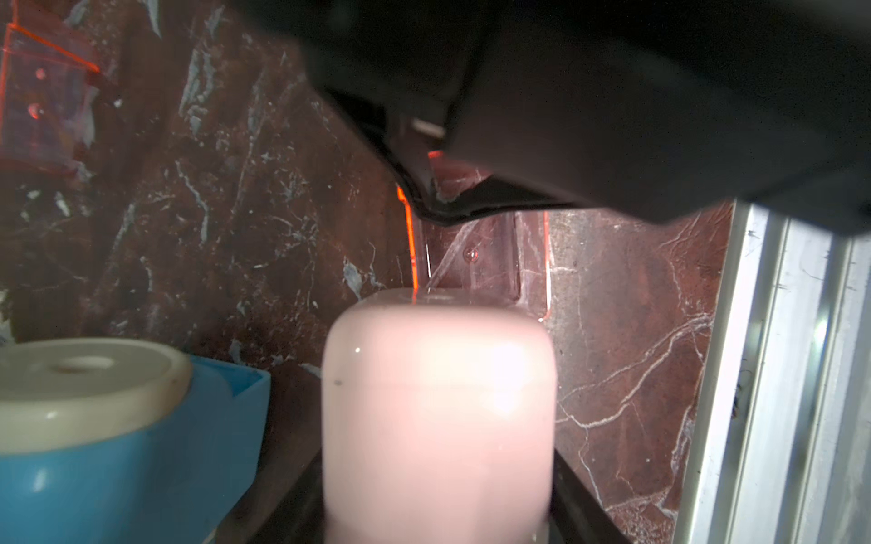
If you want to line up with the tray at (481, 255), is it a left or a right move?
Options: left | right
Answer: right
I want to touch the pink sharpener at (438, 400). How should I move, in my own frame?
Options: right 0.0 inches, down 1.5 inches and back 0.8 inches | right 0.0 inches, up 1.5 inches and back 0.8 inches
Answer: right 0.0 inches, up 1.5 inches and back 0.8 inches
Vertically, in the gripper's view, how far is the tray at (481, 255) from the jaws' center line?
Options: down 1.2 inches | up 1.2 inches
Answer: up 1.2 inches
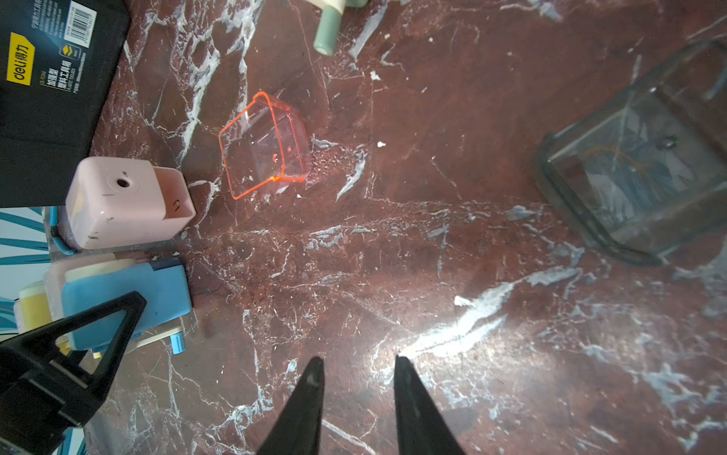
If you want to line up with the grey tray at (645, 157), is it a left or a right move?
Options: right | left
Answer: right
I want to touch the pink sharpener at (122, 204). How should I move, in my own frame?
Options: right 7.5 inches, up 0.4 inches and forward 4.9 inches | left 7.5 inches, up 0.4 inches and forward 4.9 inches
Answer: left 7.5 inches, up 0.4 inches and forward 4.9 inches
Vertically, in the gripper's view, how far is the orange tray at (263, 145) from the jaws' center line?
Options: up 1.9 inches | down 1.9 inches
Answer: up 1.9 inches
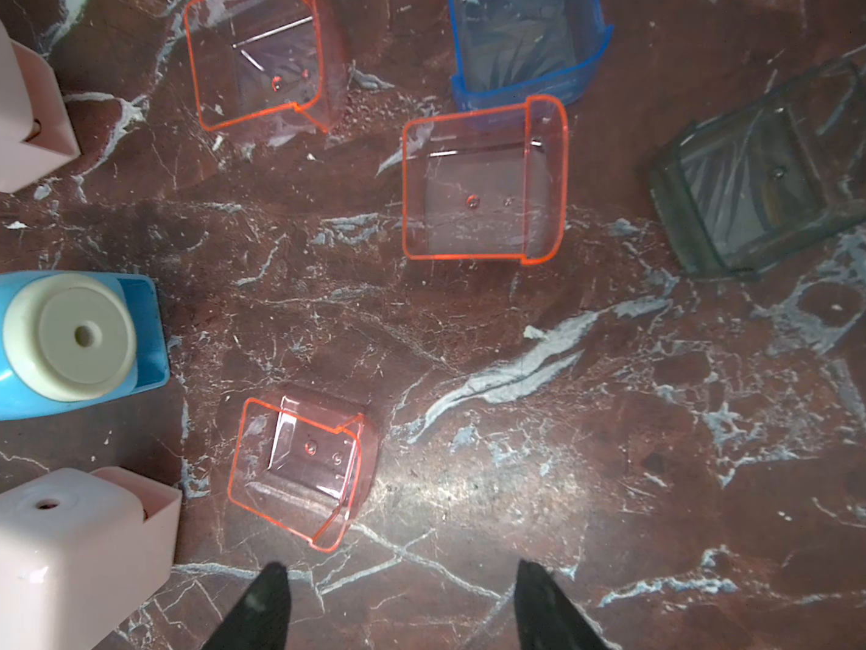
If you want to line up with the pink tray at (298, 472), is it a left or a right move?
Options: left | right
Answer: left
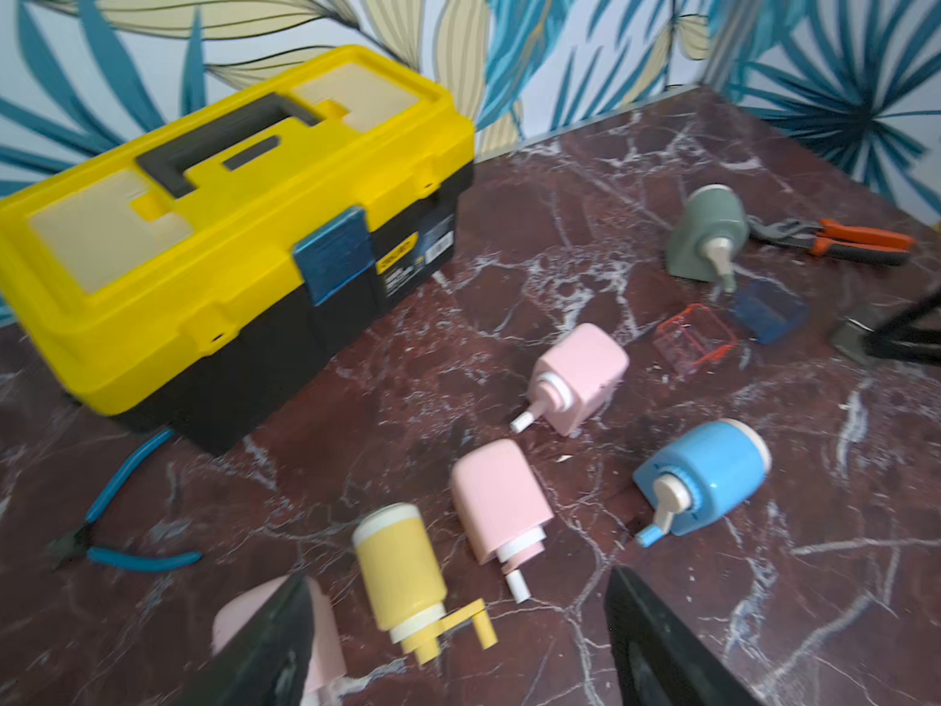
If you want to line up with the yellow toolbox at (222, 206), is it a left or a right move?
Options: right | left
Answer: left
